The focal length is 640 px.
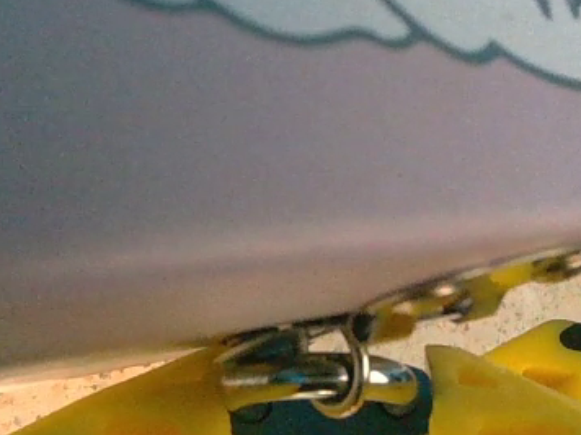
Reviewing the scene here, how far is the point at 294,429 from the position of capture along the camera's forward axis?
70mm

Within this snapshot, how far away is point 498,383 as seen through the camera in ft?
0.258

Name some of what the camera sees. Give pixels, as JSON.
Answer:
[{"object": "tin", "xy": [292, 87]}, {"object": "hasp", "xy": [454, 290]}, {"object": "padlock", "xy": [328, 424]}]

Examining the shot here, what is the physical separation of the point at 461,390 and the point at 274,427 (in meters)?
0.022

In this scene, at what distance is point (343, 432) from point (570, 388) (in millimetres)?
61

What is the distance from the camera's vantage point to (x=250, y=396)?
7.5 cm

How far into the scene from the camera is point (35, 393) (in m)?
0.143

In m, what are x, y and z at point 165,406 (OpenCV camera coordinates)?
(-0.014, 0.021, 0.076)

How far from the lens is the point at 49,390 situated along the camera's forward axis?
0.474 ft

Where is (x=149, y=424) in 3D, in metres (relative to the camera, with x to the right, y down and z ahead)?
(-0.015, 0.022, 0.071)

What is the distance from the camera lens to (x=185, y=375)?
0.265ft

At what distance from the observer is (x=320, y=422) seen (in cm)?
7.6

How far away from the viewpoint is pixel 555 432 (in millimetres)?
67
